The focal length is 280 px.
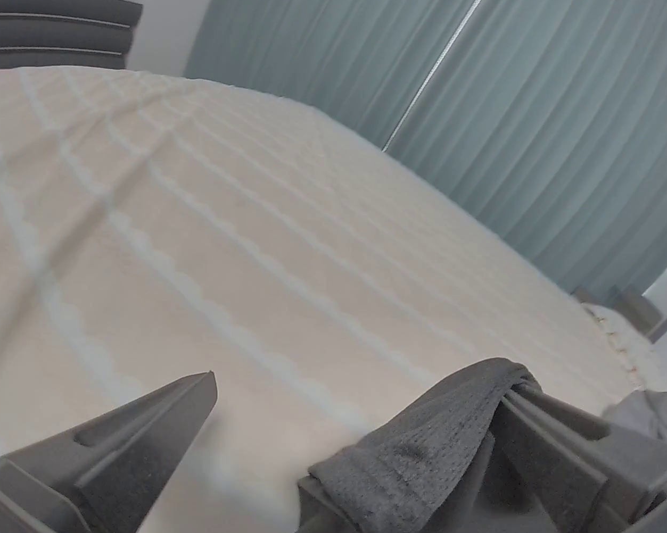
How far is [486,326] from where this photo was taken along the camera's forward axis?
1.175 feet

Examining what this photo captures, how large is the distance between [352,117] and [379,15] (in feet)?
1.854

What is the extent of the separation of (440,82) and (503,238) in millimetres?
847

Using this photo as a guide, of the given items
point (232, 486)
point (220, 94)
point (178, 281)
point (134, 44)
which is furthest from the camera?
point (134, 44)

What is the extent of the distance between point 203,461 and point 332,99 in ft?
5.176

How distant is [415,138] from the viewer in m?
1.262

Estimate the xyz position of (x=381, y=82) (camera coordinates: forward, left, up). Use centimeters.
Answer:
(120.7, -24.1, 92.7)

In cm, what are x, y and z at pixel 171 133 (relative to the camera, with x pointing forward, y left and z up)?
(31.6, 22.0, 17.5)

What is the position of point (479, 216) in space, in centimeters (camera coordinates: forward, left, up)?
(128.8, -74.7, 24.5)

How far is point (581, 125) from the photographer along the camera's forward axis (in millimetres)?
908

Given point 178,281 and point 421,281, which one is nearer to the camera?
point 178,281

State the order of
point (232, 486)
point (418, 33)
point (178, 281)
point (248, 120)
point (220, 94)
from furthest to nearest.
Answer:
point (418, 33), point (220, 94), point (248, 120), point (178, 281), point (232, 486)

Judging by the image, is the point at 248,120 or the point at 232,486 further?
the point at 248,120

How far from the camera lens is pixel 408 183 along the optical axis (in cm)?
81.4

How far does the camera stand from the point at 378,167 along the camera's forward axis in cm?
76.1

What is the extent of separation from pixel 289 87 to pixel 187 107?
1240mm

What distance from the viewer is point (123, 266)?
0.524 feet

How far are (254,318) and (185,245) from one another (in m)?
0.082

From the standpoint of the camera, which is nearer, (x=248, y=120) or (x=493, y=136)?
(x=248, y=120)

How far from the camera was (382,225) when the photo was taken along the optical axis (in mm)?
437

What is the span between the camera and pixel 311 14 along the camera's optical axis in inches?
45.83

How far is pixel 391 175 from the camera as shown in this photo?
77.4 centimetres

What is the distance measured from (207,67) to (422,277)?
81.64 inches
